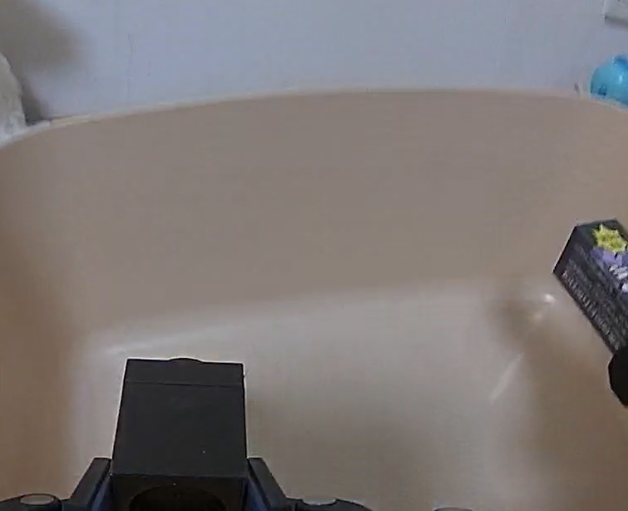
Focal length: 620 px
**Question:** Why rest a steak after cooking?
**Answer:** Resting helps the meat keep more of its juices when it is cut.

**Question:** The beige bin seen at [313, 106] — depth? Measure in cm. Tell me briefly.
**Answer:** 24.2 centimetres from the camera.

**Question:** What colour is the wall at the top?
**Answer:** White

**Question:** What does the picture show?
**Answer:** A black gripper reaches into a smooth beige tub, with a dark printed box on the right side and a pale wall behind.

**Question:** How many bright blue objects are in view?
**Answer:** There is one bright blue object in view.

